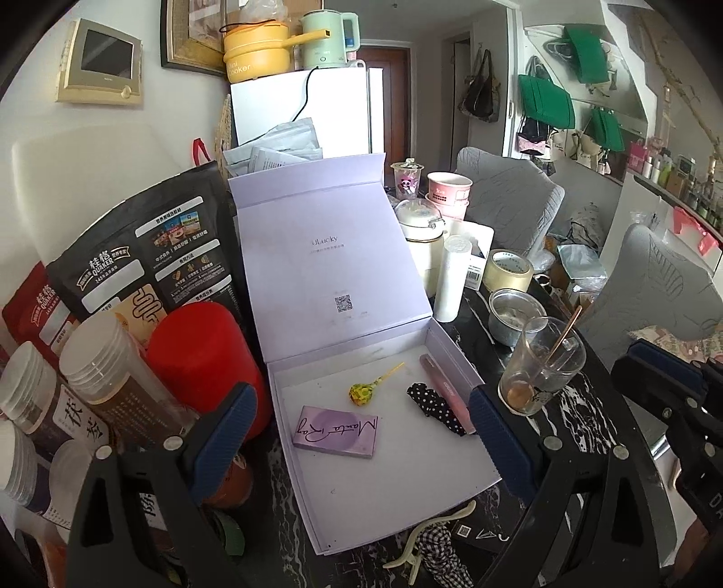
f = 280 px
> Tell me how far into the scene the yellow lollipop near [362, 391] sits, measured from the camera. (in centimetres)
32
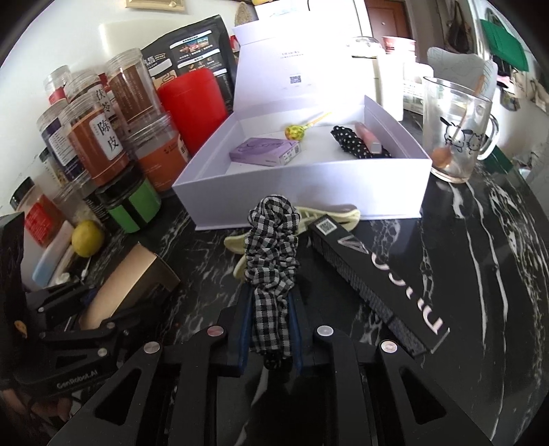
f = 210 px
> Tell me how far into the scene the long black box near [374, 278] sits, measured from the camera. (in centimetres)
11
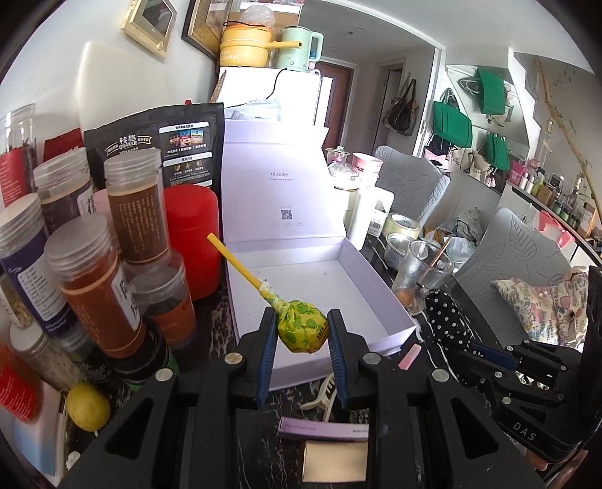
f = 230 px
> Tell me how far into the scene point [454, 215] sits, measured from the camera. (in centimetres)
203
